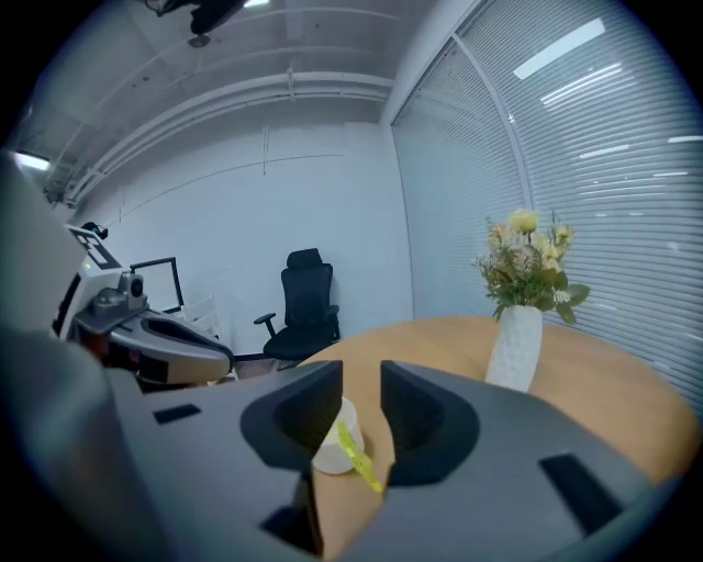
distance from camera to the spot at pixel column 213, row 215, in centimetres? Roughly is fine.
139 centimetres.
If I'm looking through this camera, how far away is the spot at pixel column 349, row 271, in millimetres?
1732 millimetres.
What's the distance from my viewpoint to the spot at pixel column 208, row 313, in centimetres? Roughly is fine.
109 centimetres.
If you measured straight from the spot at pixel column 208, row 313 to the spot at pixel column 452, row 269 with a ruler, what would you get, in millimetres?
1904 millimetres.
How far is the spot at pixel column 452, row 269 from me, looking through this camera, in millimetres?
1055 millimetres.
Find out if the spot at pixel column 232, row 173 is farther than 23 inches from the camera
Yep.
